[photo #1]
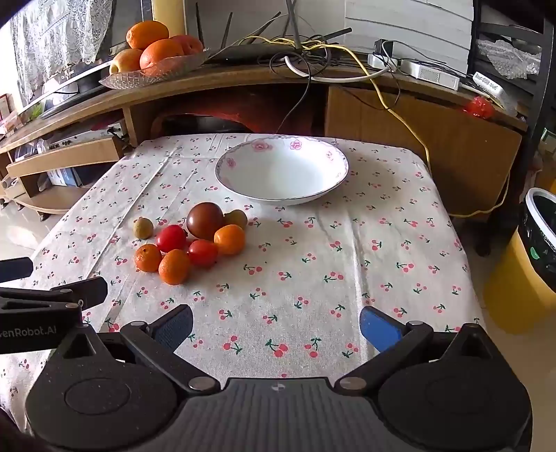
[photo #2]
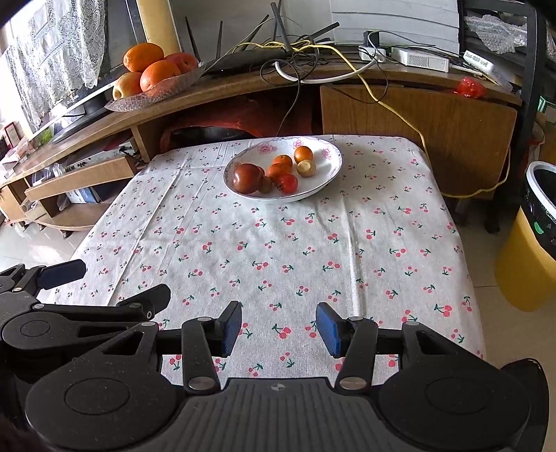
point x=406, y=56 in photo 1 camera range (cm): 48.4
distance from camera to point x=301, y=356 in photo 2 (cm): 21.7
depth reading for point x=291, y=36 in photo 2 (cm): 59.7
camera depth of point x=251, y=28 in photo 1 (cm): 56.2
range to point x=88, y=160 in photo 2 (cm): 54.7
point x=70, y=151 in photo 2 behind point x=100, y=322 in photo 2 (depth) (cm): 35.6
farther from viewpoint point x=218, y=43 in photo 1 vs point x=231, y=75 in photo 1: point x=218, y=43 in photo 1
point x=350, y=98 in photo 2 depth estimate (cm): 40.7
